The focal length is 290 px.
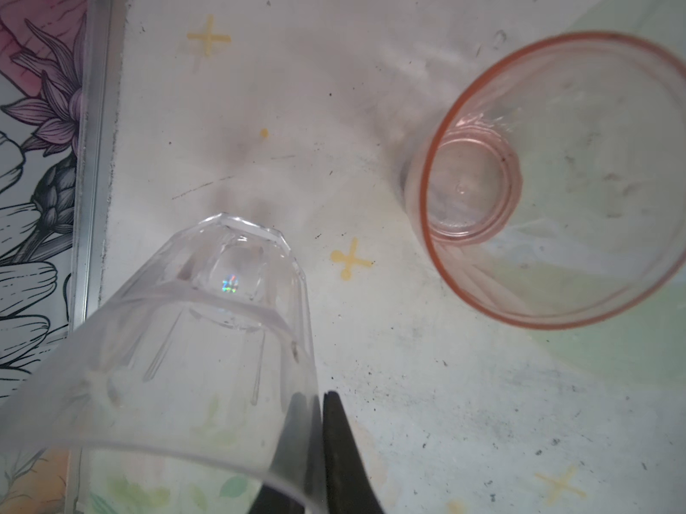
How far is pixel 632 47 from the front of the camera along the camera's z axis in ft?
0.251

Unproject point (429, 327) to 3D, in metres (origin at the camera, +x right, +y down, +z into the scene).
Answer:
(0.050, 0.038, 0.177)

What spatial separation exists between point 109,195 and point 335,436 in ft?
0.602

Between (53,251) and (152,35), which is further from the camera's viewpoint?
(53,251)

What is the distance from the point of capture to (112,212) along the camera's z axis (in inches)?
6.48

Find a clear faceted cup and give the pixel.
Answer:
(182, 356)

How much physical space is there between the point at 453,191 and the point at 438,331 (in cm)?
7.6

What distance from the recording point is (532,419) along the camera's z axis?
0.188 metres

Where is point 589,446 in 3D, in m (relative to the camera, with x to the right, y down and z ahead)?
(0.145, 0.105, 0.191)

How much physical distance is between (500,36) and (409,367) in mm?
170

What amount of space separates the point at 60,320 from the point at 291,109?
10.09 inches

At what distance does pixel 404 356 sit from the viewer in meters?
0.181

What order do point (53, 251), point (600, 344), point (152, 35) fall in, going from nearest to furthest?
point (152, 35) → point (600, 344) → point (53, 251)

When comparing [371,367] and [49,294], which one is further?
[49,294]

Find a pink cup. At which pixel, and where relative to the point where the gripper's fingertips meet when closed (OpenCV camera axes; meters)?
(574, 178), offset (0.126, -0.085, 0.062)

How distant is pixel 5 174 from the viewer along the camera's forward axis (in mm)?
158

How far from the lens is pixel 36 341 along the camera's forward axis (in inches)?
8.18

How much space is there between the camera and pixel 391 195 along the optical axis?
0.160 meters

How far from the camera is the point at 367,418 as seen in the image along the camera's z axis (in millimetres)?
191
